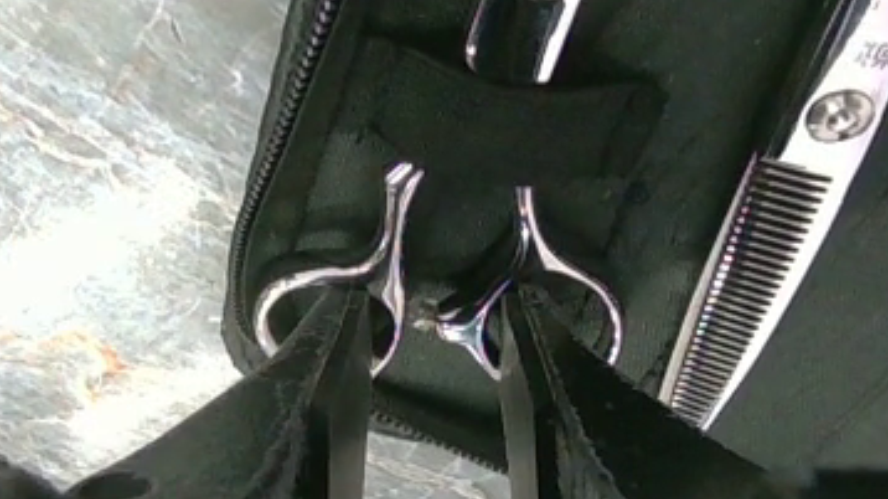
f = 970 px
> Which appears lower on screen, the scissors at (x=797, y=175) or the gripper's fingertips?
The gripper's fingertips.
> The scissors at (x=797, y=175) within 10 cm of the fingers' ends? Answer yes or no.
Yes.
